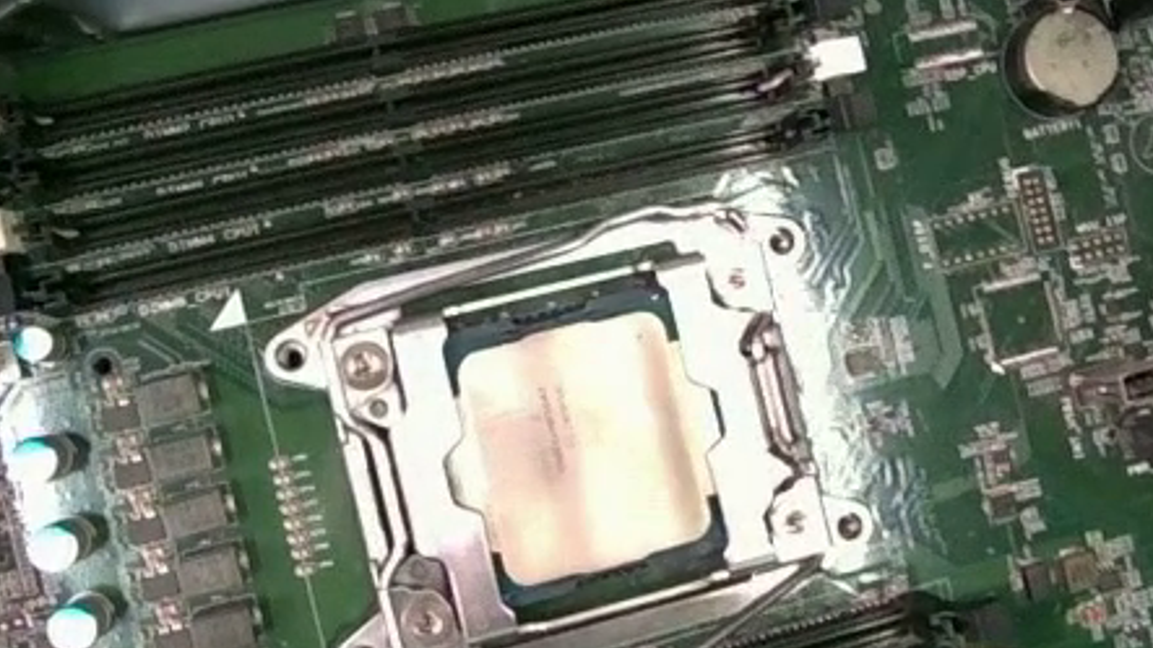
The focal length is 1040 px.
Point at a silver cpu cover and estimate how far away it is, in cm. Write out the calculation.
Pixel: (586, 446)
Edges: (356, 500), (795, 390)
Size in pixels = √((795 - 356)² + (500 - 390)²) = 453 px
Actual size ≈ 8.3 cm
Distance from the camera = focal length × actual size / size in pixels = 1040 × 8.3 / 453 = 19.1 cm
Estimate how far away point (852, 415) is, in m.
0.20
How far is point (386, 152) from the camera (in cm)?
18.4
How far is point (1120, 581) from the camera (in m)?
0.20
